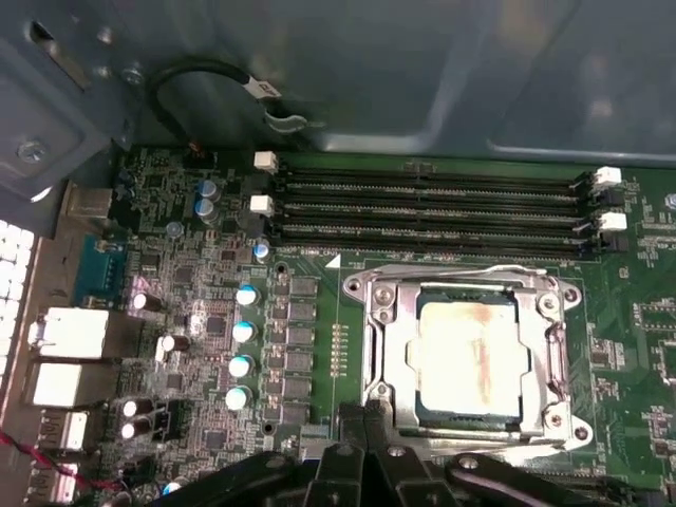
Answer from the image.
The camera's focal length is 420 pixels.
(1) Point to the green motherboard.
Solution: (211, 317)
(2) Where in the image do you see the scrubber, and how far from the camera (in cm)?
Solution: This photo doesn't show any scrubber.
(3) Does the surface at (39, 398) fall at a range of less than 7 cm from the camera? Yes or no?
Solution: no
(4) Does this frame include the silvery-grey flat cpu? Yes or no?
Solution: yes
